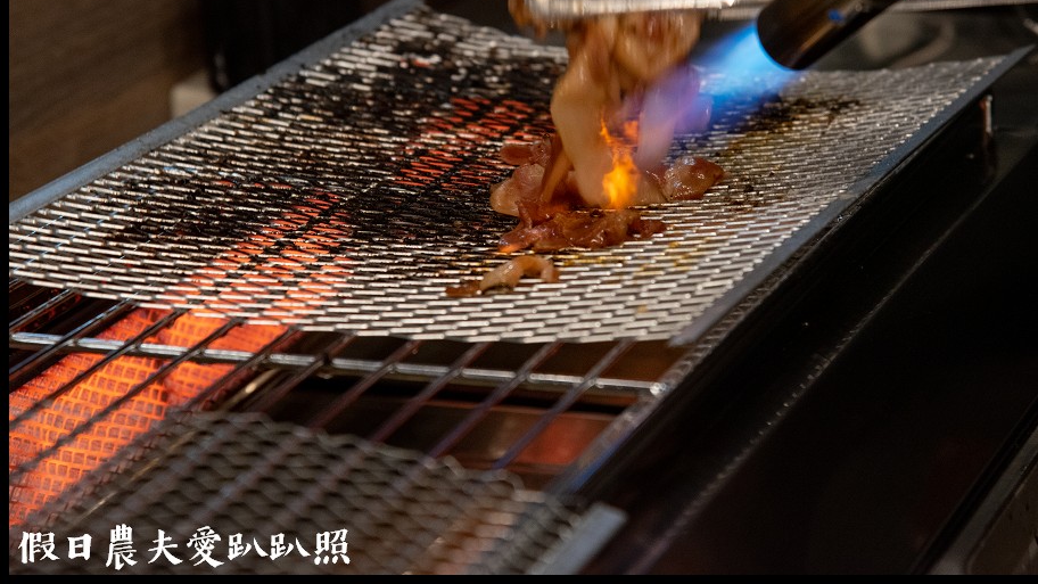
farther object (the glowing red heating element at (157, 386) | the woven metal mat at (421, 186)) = the woven metal mat
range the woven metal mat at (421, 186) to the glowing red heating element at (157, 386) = 6.5 inches
